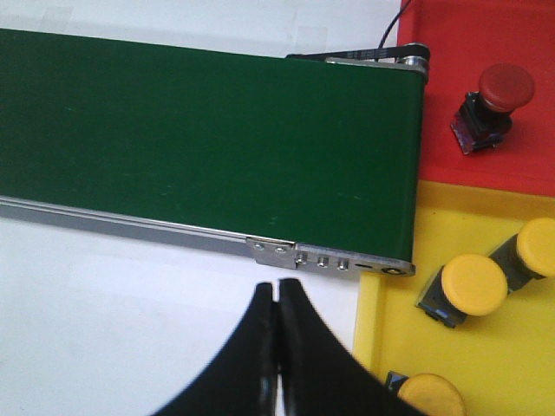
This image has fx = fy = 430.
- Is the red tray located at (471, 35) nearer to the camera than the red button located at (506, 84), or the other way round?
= red button
